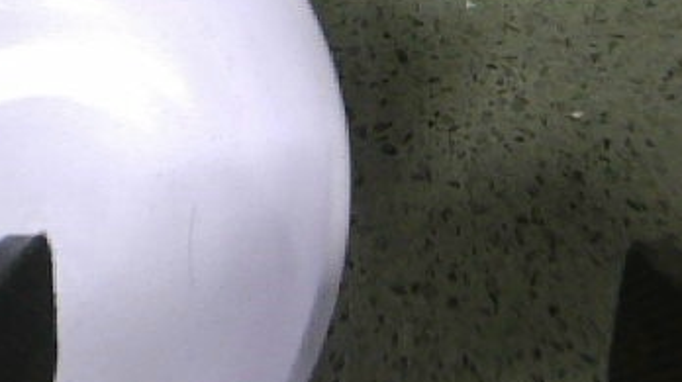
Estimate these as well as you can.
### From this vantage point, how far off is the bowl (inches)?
approx. 7.8 in

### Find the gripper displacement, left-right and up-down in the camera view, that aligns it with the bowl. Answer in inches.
left by 2.7 in; up by 0.3 in

